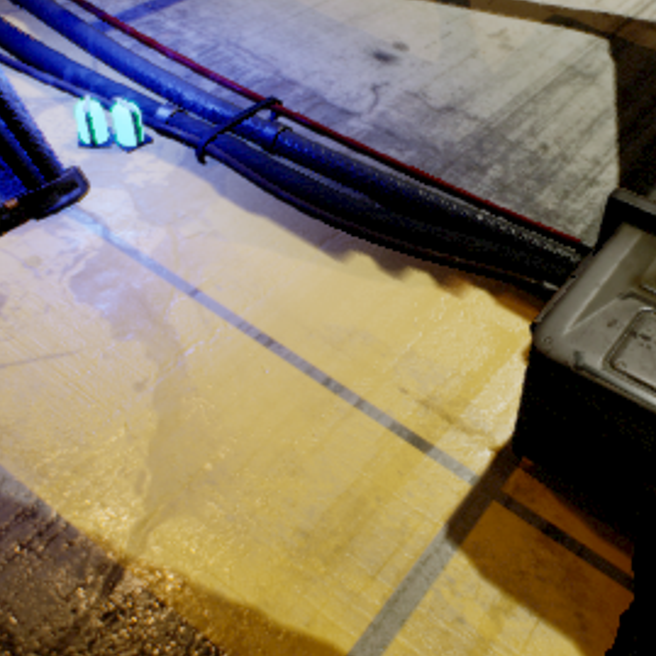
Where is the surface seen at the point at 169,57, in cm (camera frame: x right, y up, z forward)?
(-47, 84, 249)

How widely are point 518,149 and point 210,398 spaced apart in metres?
1.26

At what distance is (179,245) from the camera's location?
206 centimetres

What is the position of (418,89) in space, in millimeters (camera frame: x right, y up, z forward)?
(314, 808, 2566)

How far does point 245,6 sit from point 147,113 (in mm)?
829

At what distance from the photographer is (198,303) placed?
6.36ft

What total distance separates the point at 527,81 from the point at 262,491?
177 cm

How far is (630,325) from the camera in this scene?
1.44 m

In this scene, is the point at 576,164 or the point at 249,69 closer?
the point at 576,164

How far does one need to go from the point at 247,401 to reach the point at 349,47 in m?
1.51

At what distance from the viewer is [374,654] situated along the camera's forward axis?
1.42 meters

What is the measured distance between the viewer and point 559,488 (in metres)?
1.61

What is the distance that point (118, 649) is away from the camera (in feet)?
4.71

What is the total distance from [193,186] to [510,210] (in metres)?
0.87

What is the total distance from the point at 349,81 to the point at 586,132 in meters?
0.80

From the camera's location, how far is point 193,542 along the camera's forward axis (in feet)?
5.10

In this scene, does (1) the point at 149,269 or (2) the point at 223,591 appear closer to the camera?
(2) the point at 223,591

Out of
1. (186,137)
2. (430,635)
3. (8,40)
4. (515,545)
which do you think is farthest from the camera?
(8,40)

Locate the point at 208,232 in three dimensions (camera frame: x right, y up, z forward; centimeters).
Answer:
(-29, 25, 209)

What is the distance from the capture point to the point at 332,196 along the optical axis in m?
2.06

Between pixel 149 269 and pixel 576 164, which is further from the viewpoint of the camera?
pixel 576 164

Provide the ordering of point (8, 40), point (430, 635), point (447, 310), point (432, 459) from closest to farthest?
point (430, 635), point (432, 459), point (447, 310), point (8, 40)

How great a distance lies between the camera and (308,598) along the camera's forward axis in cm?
148
